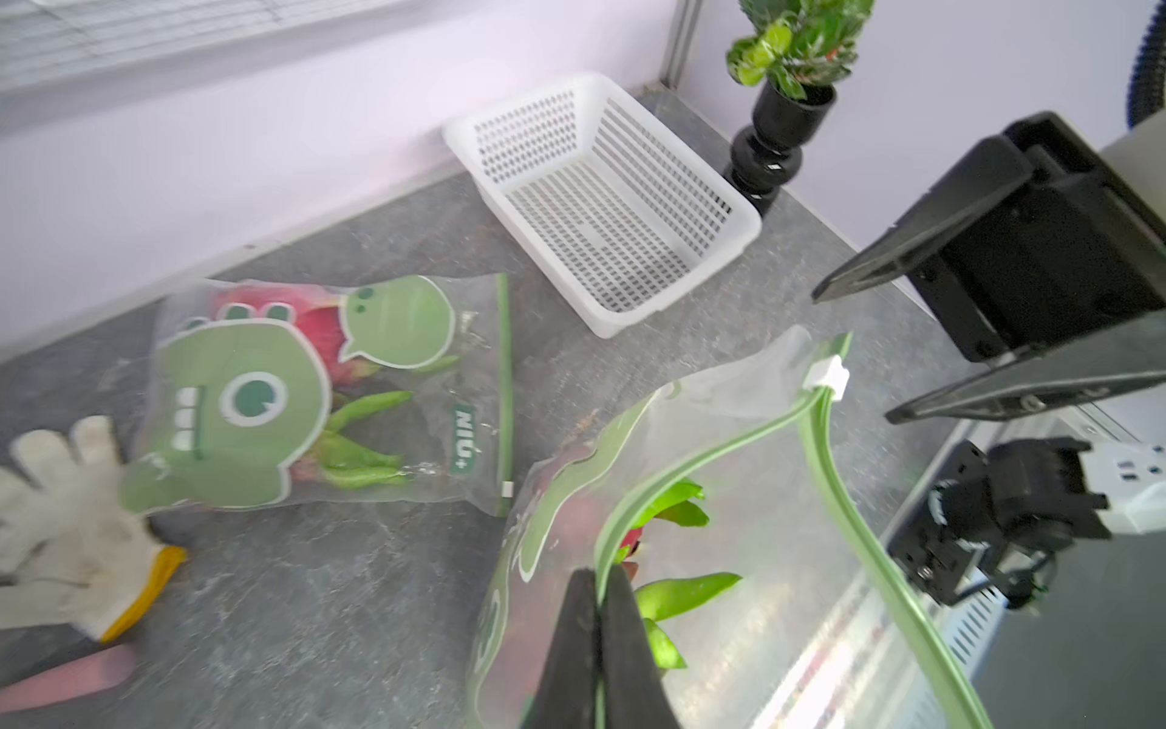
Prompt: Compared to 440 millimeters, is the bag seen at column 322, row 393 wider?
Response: No.

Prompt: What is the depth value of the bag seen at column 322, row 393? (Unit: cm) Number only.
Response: 36.3

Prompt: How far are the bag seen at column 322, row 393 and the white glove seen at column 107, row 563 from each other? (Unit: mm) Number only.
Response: 224

